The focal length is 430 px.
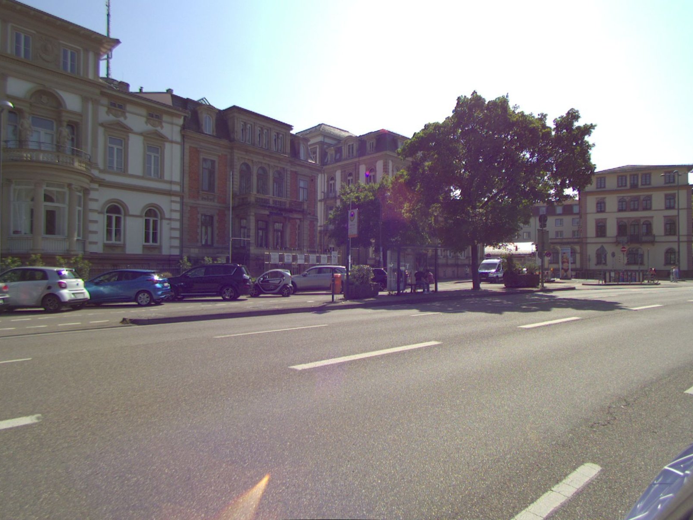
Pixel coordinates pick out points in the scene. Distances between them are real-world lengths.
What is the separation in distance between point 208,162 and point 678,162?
66739 mm

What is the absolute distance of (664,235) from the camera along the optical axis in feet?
213

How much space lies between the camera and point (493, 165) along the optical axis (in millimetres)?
20025

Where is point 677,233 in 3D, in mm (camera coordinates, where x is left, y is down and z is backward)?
(-48157, -3748, -64296)

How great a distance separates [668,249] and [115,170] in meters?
72.7

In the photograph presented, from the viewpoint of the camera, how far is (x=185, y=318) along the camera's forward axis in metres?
11.7

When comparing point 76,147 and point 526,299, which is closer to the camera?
point 526,299

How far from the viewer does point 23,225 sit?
22291 mm

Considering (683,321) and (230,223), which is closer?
(683,321)

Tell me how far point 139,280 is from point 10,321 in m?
5.12

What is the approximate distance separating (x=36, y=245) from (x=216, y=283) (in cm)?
1019

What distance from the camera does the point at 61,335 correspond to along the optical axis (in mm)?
9095

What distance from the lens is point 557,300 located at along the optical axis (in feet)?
58.6

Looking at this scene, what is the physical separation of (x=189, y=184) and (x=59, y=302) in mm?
18234

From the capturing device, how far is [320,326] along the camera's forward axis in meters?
10.2

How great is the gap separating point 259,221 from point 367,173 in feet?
78.1

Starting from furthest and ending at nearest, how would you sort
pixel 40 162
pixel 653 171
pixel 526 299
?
pixel 653 171 > pixel 40 162 > pixel 526 299

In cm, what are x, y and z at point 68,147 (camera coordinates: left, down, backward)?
(1656, -646, -2501)

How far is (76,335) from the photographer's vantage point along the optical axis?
29.8 ft

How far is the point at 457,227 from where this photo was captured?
75.8 ft

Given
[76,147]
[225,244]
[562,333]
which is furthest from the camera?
[225,244]

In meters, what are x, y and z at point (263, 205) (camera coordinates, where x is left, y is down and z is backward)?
(6.52, -4.15, -33.47)

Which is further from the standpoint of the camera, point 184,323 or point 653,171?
point 653,171
